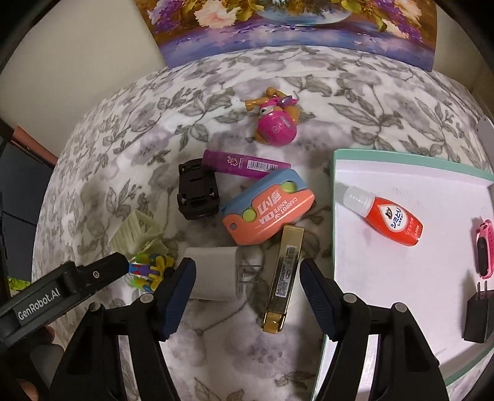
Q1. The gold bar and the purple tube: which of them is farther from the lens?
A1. the purple tube

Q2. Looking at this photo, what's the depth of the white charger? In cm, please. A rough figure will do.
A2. approximately 13 cm

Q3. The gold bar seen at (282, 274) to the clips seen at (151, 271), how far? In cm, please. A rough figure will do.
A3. approximately 10 cm

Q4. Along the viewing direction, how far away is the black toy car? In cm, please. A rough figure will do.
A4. approximately 15 cm

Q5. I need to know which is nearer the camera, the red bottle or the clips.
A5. the red bottle

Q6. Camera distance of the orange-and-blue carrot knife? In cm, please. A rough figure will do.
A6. approximately 14 cm

